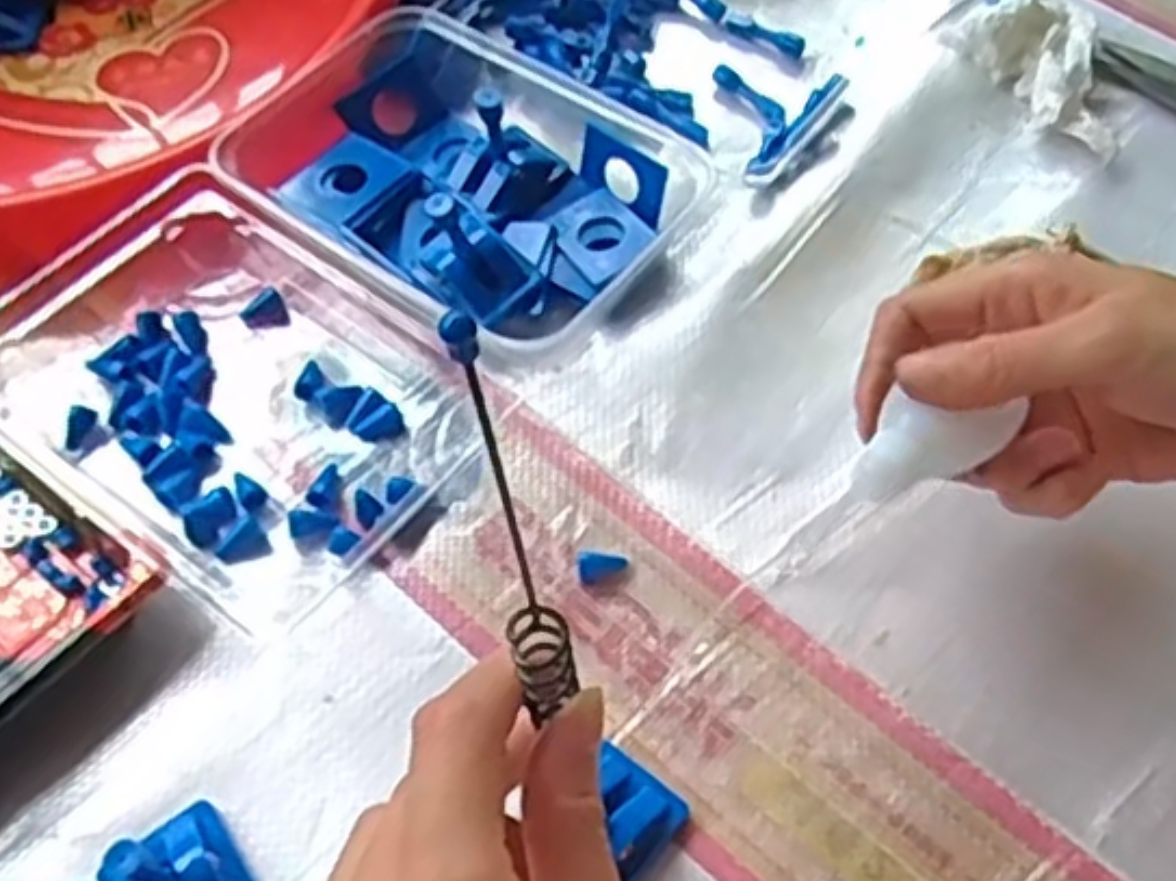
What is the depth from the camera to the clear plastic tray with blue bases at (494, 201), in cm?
48.1
